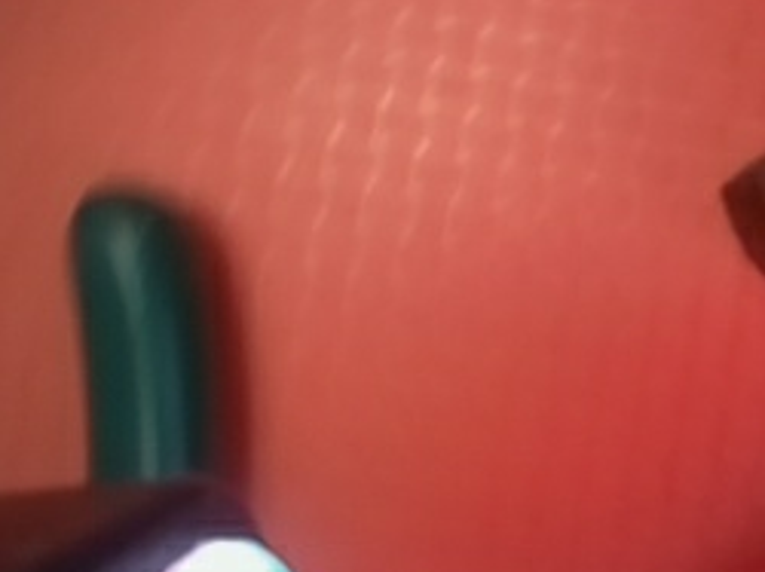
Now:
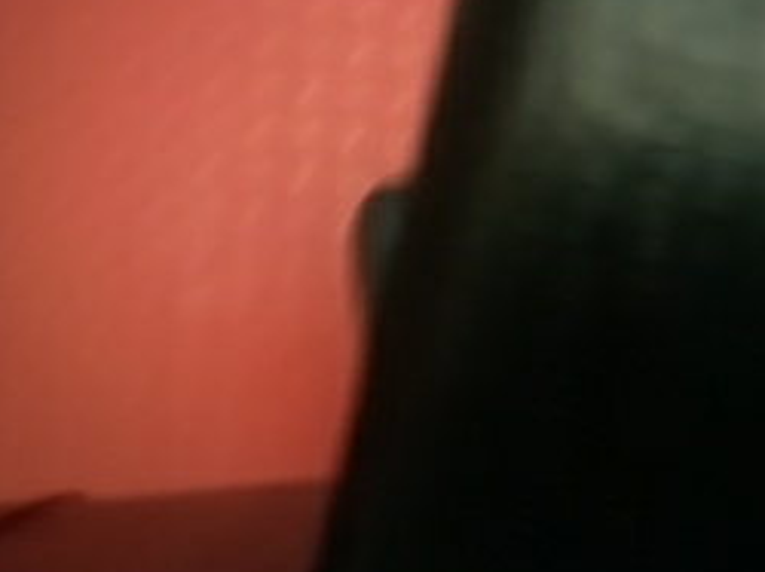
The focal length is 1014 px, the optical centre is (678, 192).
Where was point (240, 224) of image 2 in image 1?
[22, 207]
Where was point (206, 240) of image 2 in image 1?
out of view
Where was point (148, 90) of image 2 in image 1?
out of view
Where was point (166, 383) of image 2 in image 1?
out of view
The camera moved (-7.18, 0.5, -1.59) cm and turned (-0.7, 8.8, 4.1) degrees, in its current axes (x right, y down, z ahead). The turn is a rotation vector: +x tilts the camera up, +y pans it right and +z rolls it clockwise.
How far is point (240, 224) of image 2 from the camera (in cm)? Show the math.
Same point in image 1: (22, 207)
Lens distortion: too large to triangulate
Estimated depth ~ 18.0 cm
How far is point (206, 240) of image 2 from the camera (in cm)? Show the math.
Same point in image 1: out of view, so can't triangulate
Estimated depth ~ 17.9 cm
